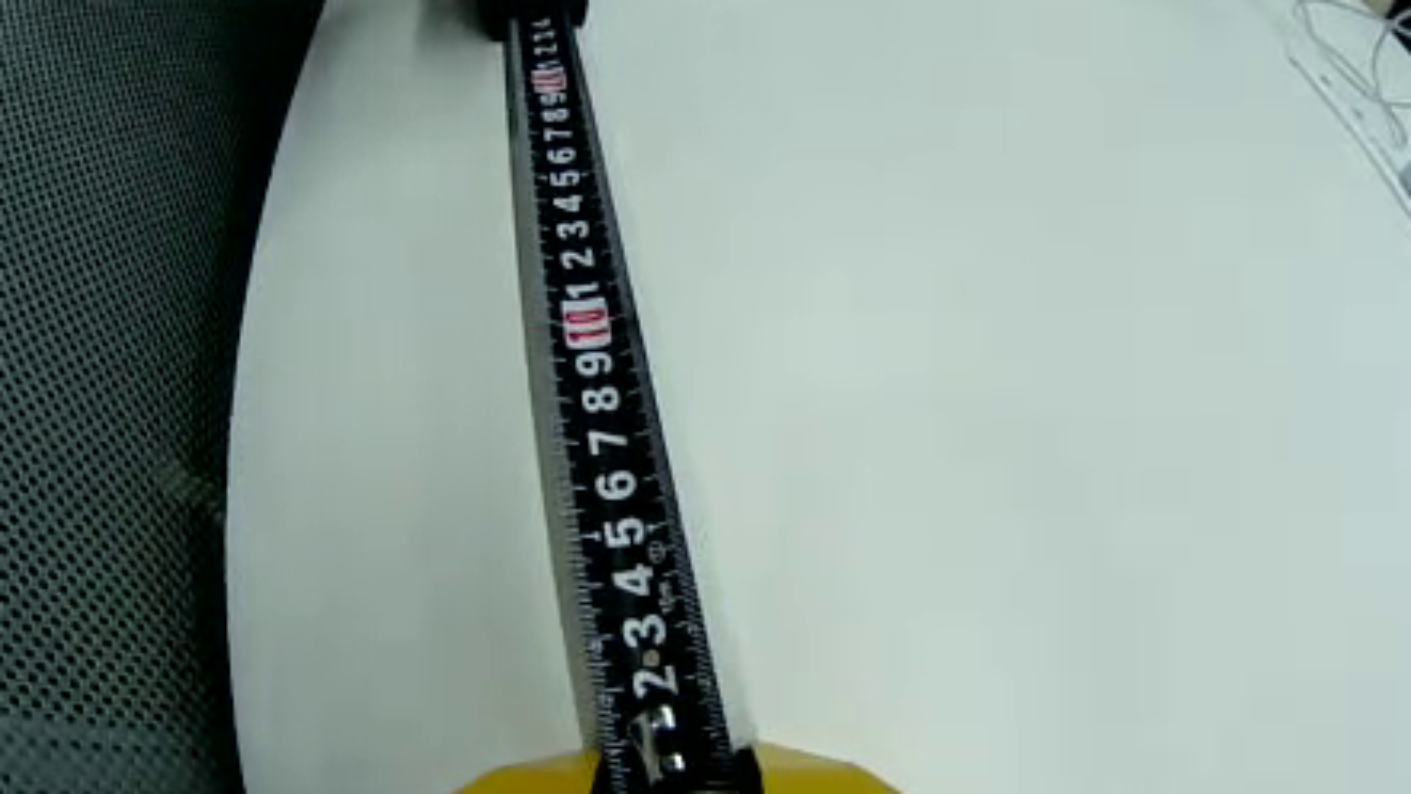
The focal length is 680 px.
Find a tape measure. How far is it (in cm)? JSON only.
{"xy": [647, 689], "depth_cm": 12.0}
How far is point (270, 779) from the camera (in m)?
0.12
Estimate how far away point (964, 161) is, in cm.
18.9
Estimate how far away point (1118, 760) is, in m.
0.12
